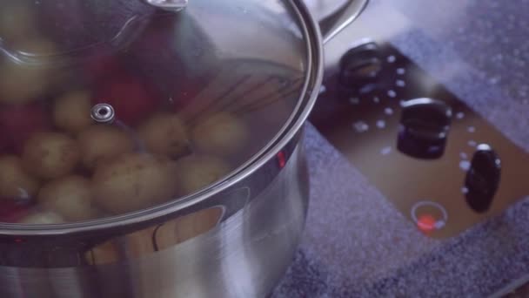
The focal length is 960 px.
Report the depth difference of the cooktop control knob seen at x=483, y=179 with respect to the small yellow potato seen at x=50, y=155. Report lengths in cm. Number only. 15.0
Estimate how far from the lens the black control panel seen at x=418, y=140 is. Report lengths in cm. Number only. 70.5
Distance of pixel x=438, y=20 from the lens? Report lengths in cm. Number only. 85.7
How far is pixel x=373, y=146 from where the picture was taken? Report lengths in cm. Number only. 71.2
